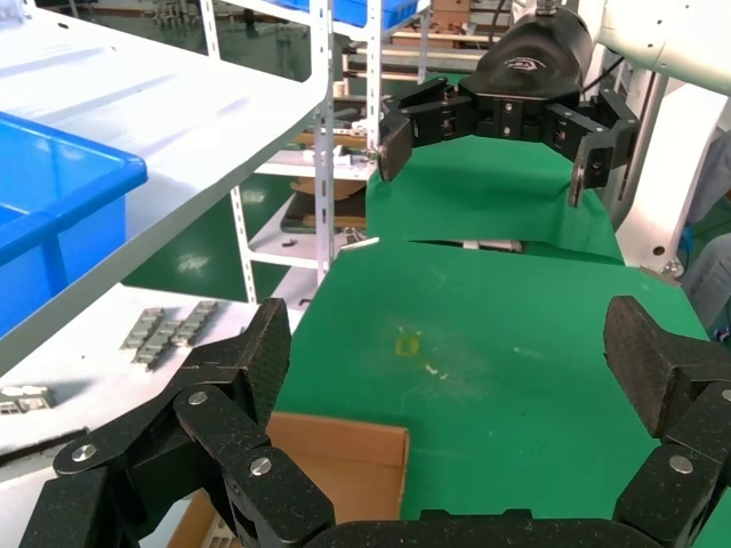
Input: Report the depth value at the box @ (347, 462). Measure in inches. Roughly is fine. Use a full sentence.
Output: Measured from the camera, the box @ (347, 462) is 21 in away.
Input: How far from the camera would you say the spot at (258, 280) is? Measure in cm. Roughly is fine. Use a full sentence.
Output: The distance from the camera to the spot at (258, 280) is 213 cm.
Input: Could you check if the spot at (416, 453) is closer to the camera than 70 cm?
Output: yes
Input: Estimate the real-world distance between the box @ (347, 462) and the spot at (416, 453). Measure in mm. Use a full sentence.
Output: distance from the box @ (347, 462) to the spot at (416, 453) is roughly 75 mm
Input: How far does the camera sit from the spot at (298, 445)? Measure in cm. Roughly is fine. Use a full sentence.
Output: Seen from the camera, the spot at (298, 445) lies at a depth of 54 cm.
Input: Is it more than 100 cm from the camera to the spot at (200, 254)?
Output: yes
